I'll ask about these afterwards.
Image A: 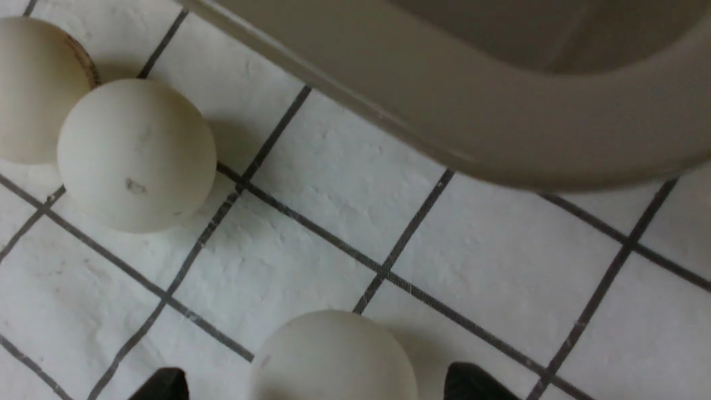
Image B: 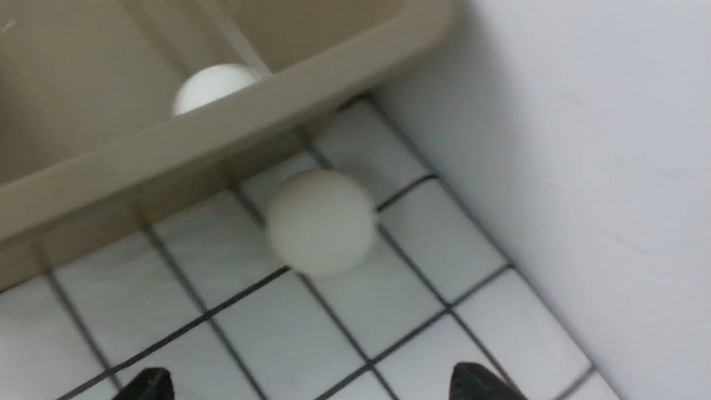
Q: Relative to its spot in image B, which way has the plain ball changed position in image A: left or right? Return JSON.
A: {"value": "left"}
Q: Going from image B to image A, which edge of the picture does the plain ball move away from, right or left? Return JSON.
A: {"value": "right"}
